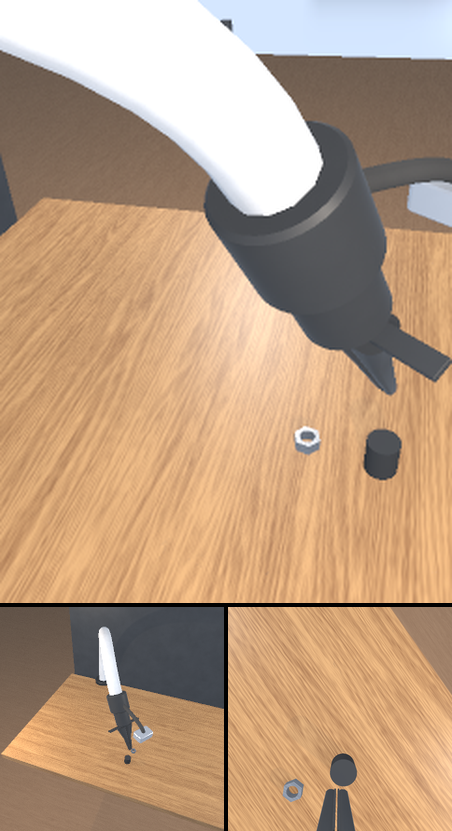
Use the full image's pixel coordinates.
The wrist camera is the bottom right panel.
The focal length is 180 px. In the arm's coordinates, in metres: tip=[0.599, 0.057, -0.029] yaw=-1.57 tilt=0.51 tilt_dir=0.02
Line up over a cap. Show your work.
Cap: at (343, 770)
Going straight down, the gripper lands at: (337, 770)
Gap right in the picture ~ 0.005 m
Gap up in the picture ~ 0.000 m
Picture right, in the arm's axes = (cos(yaw), sin(yaw)) = (cos(-1.57), sin(-1.57)) = (0.001, -1.000)
Picture up, in the arm's axes = (-sin(yaw), cos(yaw)) = (1.000, 0.001)
Move = gap right * picture right + gap up * picture up = 0.005 * (0.001, -1.000) + 0.000 * (1.000, 0.001) = (0.000, -0.005) m
Goal = tip + move = (0.599, 0.057) + (0.000, -0.005) = (0.599, 0.052) m
Length of the move = sqrt(0.000**2 + (-0.005)**2) = 0.005 m
Already lined up (within 0.02 m)? 0.005 < 0.02, so yes
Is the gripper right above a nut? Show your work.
Nut: at (290, 795)
Going straight down, the gripper lands at: (337, 770)
Gap right in the picture ~ -0.051 m
Gap up in the picture ~ -0.035 m
Picture right, in the arm's axes = (cos(yaw), sin(yaw)) = (cos(-1.57), sin(-1.57)) = (0.001, -1.000)
Picture up, in the arm's axes = (-sin(yaw), cos(yaw)) = (1.000, 0.001)
Move = gap right * picture right + gap up * picture up = -0.051 * (0.001, -1.000) + (-0.035) * (1.000, 0.001) = (-0.035, 0.051) m
Goal = tip + move = (0.599, 0.057) + (-0.035, 0.051) = (0.564, 0.108) m
Length of the move = sqrt((-0.035)**2 + 0.051**2) = 0.062 m
Lined up (within 0.02 m)? 0.062 >= 0.02, so no
